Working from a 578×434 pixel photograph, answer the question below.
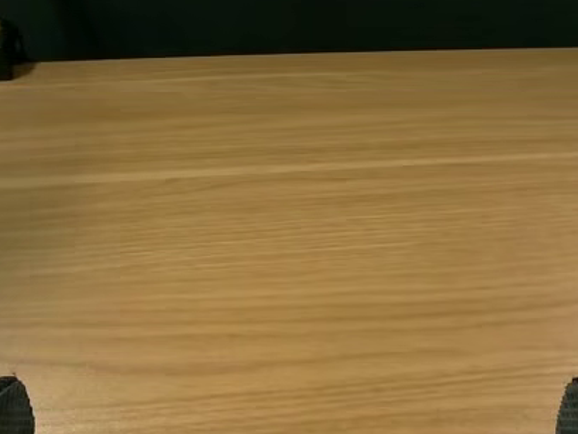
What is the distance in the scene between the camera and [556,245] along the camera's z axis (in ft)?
1.146

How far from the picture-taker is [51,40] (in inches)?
25.79

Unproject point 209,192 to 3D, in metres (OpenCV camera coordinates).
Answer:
(-0.056, -0.017, 0.392)

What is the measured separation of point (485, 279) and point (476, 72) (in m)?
0.314

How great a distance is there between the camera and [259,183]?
0.402m

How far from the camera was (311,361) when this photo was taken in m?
0.277

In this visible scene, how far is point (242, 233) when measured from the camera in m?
0.357

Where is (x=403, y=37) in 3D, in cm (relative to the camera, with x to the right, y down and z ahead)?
(14.0, -22.1, 66.8)

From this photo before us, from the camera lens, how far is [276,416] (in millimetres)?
253

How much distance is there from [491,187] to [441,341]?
6.21 inches

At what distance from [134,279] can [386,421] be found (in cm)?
16.3

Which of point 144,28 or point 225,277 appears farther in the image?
point 144,28

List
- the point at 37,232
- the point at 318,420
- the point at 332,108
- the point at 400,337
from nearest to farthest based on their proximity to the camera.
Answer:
the point at 318,420, the point at 400,337, the point at 37,232, the point at 332,108

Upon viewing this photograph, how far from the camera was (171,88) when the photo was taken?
53.0cm

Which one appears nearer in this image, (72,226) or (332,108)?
(72,226)

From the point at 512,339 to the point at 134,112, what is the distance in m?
0.363

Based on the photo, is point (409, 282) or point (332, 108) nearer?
point (409, 282)

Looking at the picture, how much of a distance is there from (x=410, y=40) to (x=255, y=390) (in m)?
0.533

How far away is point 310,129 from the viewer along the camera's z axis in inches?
18.34

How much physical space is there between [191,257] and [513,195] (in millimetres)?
230

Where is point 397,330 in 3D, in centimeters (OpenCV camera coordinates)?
(5.8, 6.0, 29.4)

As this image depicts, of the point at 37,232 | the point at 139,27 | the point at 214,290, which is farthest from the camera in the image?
the point at 139,27

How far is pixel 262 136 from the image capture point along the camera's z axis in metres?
0.457
